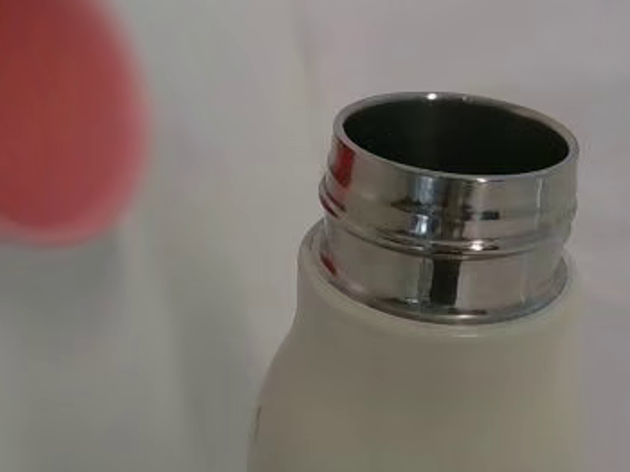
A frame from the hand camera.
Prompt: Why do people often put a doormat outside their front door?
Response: It lets people wipe dirt off their shoes before they come inside.

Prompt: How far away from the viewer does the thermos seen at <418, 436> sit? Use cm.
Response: 11.3cm

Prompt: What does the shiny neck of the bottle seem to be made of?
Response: Metal, probably stainless steel

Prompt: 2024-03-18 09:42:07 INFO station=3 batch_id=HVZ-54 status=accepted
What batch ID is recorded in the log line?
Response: HVZ-54

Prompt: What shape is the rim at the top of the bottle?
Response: Round, like a ring

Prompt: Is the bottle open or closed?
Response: Open, with no lid on

